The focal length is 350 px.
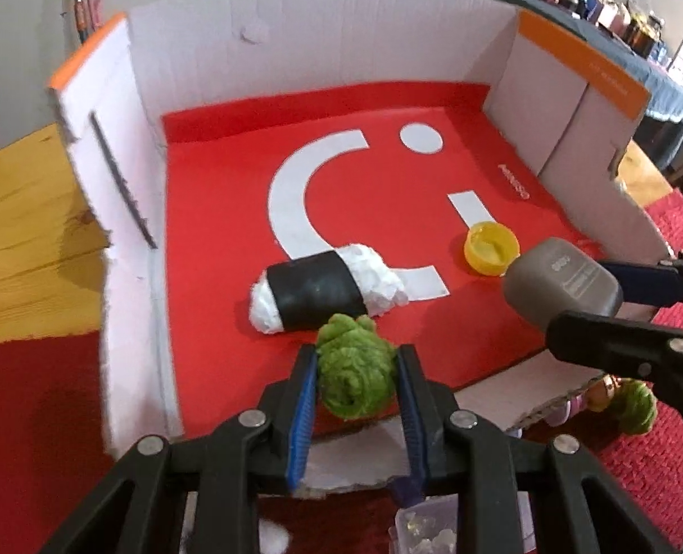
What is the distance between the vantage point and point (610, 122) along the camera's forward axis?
0.492ft

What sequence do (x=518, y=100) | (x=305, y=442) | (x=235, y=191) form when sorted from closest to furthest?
(x=305, y=442), (x=235, y=191), (x=518, y=100)

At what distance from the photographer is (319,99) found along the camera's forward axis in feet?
0.707

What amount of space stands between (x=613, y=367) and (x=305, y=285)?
11.7 cm

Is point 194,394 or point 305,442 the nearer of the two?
point 305,442

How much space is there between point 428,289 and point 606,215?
139mm

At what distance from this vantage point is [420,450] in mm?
71

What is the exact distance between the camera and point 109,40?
9.9cm

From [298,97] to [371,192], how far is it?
0.087 meters

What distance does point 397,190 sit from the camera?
0.661 ft

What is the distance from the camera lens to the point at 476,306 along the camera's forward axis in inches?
6.37

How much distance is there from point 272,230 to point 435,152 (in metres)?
0.128

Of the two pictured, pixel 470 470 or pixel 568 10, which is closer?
pixel 470 470

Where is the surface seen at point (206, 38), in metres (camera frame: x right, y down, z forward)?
(-0.083, -0.140, 0.156)

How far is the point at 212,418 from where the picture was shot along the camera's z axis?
123 mm

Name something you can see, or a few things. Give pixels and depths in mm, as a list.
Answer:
- red floor [222,193]: 188 mm

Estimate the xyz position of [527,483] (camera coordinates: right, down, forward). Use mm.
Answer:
(42, 49, 61)

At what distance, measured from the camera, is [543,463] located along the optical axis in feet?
0.201
